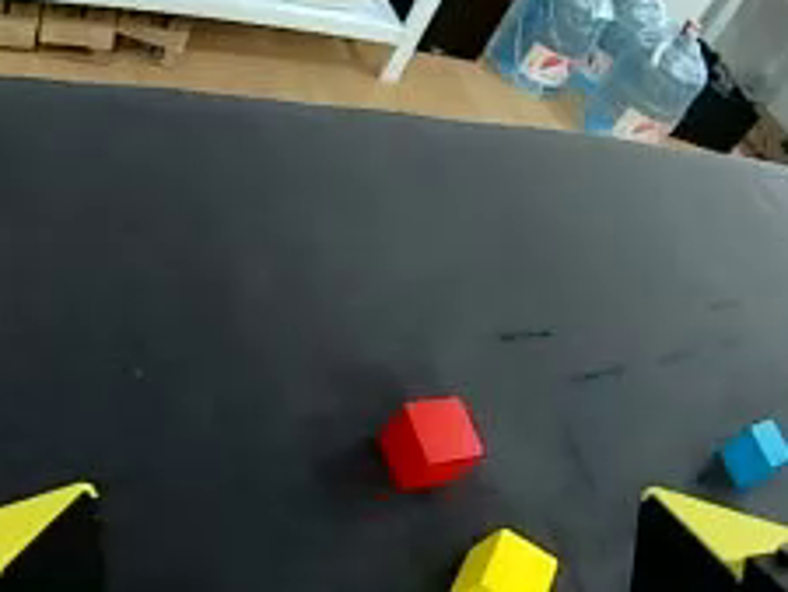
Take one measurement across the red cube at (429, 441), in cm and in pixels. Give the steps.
Real size ≈ 4.1 cm
Edge pixels: (386, 461), (472, 422)
Size in pixels = √((472 - 386)² + (461 - 422)²) = 94 px
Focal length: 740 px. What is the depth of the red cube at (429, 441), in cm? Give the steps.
Depth = focal length × real size / size in pixels = 740 × 4.1 / 94 = 32.3 cm
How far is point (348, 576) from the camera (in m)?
0.273
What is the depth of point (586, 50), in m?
2.022
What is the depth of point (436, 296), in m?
0.400
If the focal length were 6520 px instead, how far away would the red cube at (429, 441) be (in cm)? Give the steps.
Depth = focal length × real size / size in pixels = 6520 × 4.1 / 94 = 284.4 cm
